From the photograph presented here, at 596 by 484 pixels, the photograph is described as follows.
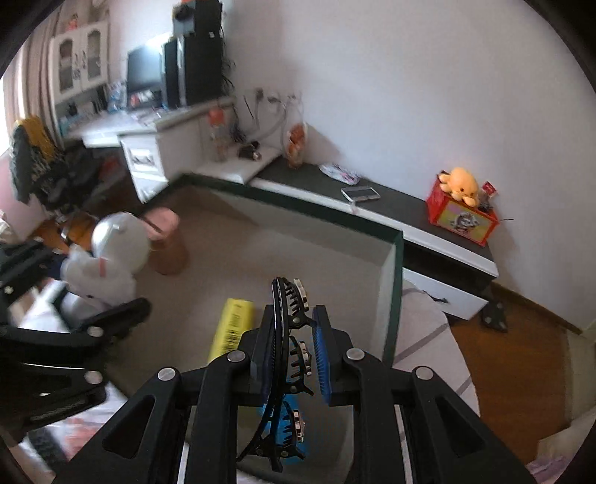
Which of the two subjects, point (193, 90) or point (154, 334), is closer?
point (154, 334)

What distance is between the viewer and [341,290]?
0.221m

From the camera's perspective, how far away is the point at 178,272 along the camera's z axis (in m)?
0.217

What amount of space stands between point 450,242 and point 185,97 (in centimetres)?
127.1

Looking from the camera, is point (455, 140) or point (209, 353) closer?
point (209, 353)

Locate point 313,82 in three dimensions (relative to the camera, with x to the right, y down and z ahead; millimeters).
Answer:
(92, -778, 816)

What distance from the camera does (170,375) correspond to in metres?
0.061

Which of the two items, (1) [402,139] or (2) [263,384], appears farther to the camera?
(1) [402,139]

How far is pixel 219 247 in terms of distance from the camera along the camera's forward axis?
247 millimetres

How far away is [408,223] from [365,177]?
34.8 centimetres

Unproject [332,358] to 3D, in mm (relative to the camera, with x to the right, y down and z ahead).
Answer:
(14, 36, 74)

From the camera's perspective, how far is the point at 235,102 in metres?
0.990

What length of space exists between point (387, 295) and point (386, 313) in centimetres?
2.1

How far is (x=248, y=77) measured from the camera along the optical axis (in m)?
0.881

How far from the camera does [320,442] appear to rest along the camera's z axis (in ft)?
0.403

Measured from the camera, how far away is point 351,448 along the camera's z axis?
118mm

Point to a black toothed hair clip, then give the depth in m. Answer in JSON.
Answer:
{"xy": [289, 357], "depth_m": 0.095}

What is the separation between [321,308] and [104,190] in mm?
2373
